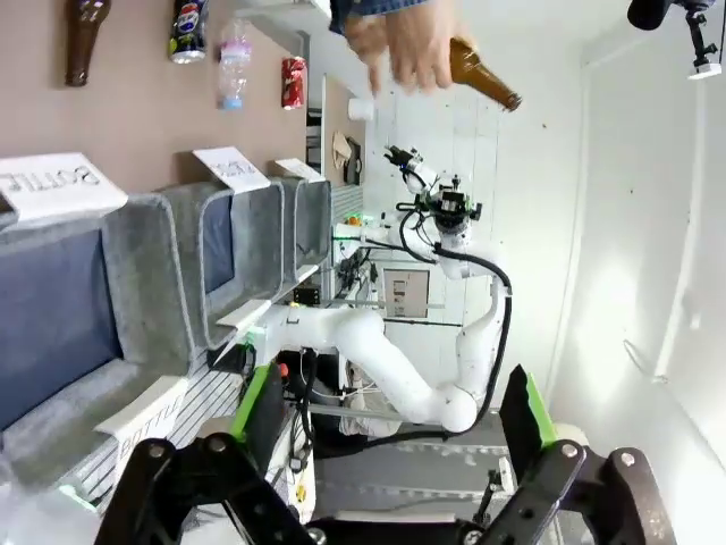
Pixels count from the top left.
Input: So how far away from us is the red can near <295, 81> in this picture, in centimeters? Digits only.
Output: 92
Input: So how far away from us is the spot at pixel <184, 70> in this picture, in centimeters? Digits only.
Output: 54
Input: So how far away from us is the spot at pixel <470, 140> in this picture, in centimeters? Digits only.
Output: 334
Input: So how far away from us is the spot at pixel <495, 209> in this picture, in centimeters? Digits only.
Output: 347
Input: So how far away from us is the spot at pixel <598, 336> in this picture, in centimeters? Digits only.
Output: 293
